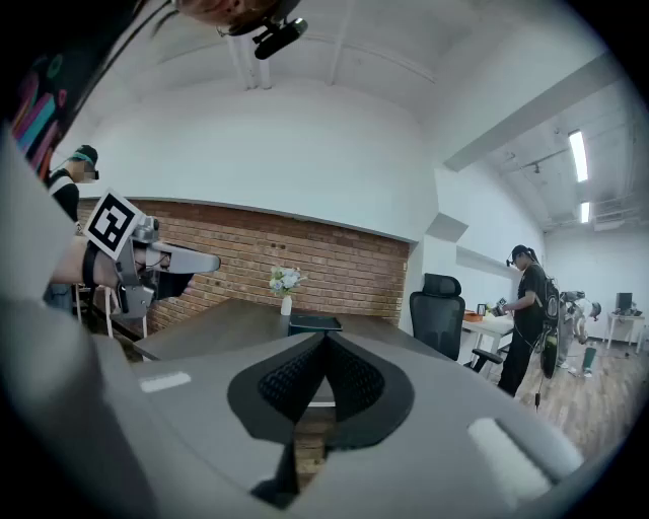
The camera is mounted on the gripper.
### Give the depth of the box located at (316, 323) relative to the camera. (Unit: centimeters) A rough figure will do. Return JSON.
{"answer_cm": 68}

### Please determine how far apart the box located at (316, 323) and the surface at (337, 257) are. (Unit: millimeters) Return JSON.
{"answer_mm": 578}

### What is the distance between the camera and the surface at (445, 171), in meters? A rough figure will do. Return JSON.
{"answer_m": 0.99}

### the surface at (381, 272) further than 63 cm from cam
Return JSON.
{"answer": true}

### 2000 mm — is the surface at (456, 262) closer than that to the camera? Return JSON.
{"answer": true}

